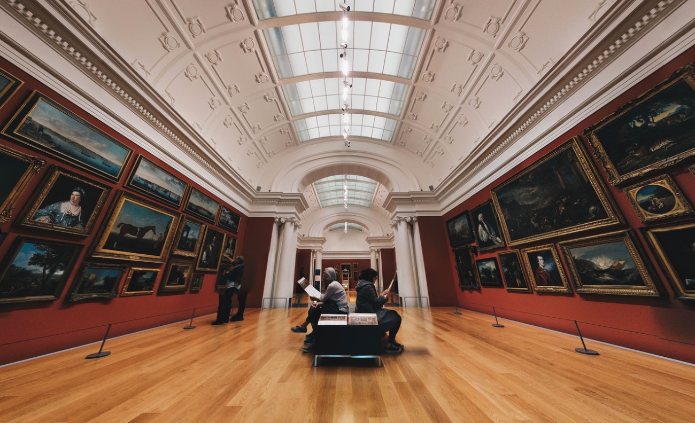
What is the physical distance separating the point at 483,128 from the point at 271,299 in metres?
11.0

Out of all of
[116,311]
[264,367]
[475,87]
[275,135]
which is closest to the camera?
[264,367]

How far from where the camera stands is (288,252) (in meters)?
10.9

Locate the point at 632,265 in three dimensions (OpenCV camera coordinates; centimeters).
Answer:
(473, 89, 359)

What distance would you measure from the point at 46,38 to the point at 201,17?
3.14m

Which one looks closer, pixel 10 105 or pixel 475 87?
pixel 10 105

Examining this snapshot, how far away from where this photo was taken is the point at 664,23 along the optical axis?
3361mm

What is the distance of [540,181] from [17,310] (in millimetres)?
9949

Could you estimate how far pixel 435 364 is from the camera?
9.89 ft

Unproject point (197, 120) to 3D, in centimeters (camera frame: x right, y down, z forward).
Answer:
(-488, -294, 700)

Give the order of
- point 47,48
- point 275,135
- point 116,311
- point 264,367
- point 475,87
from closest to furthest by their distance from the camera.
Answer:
point 264,367 < point 47,48 < point 116,311 < point 475,87 < point 275,135

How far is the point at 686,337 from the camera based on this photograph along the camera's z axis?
300 cm

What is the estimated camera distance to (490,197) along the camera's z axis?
719 cm

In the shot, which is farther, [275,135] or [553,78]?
[275,135]

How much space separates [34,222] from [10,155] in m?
1.00

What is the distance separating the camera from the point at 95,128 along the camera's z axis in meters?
4.25

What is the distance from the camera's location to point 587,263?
4.24 metres

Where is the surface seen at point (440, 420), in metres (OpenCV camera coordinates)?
(0.77, 1.72, 1.78)

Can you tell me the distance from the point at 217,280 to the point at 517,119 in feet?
36.8

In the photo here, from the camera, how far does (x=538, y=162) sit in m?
5.26

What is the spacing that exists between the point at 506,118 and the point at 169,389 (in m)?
8.87

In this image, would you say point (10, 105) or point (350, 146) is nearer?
point (10, 105)

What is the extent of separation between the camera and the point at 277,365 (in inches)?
120
